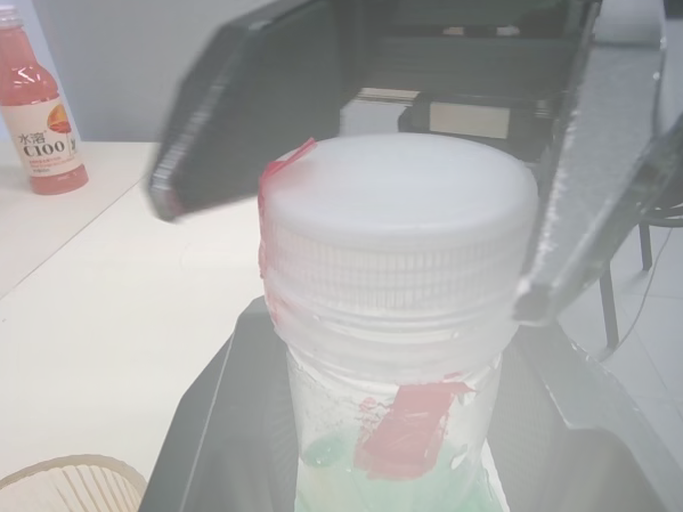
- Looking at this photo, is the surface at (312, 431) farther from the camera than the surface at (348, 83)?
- No
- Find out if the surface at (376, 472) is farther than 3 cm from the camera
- Yes
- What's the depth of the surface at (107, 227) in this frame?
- ~44.7 cm
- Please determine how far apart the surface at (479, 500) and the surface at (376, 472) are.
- ~2.1 cm
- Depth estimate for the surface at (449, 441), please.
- ~6.2 cm
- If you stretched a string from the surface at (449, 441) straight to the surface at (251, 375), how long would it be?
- ~2.9 cm
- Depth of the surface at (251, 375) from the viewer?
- ~6.2 cm
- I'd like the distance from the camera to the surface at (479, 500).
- ~7.3 cm
